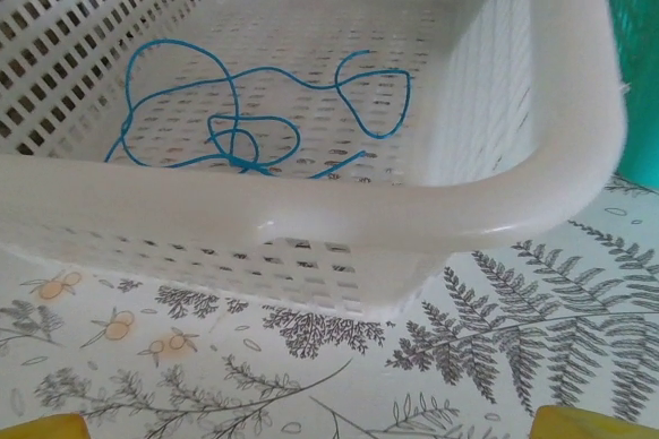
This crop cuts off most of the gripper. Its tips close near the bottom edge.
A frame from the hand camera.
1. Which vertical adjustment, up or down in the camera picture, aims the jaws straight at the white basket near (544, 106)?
up
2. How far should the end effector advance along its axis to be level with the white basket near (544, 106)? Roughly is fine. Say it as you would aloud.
thirty millimetres
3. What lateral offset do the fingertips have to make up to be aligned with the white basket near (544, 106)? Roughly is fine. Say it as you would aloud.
right fifty millimetres
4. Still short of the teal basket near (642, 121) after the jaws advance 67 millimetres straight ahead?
yes
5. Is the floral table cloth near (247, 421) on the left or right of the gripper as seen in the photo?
left
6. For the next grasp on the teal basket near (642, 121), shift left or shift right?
right
